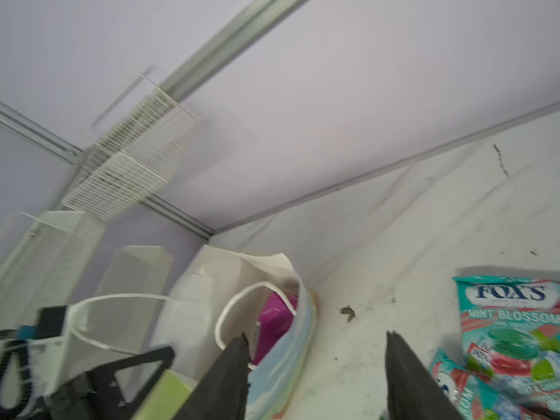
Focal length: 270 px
How far from the tips of my gripper is the teal packet at 521,348 (m)? 0.354 m
